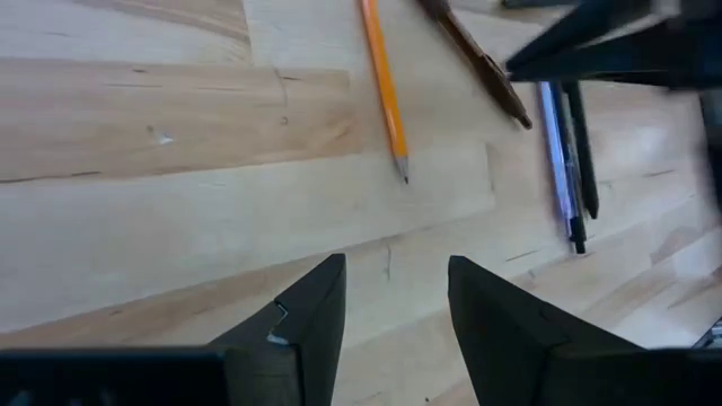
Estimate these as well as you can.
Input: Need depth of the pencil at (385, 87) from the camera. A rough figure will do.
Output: About 20 cm from the camera.
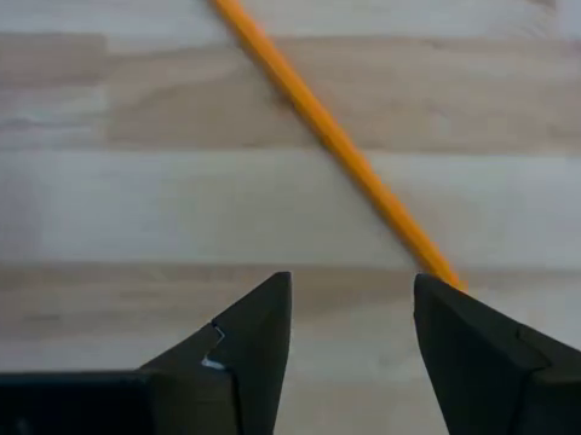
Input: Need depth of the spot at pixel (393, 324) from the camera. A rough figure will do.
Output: About 16 cm from the camera.
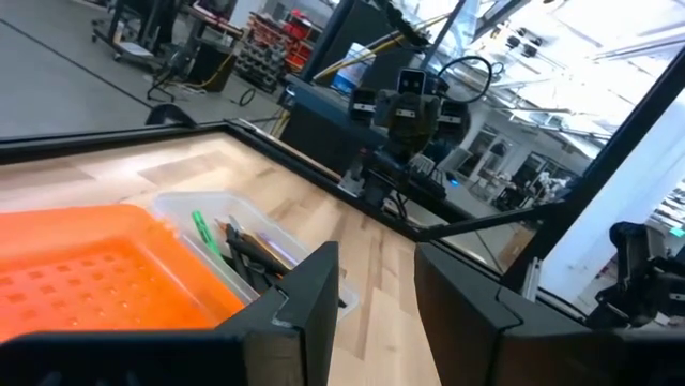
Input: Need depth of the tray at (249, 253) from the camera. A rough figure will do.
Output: About 38 cm from the camera.
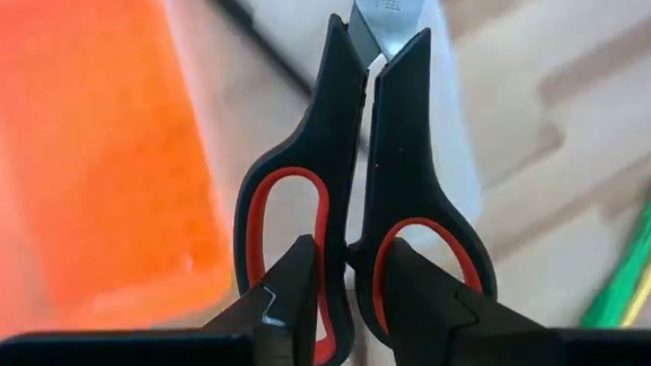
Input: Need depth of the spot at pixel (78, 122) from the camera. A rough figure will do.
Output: About 24 cm from the camera.
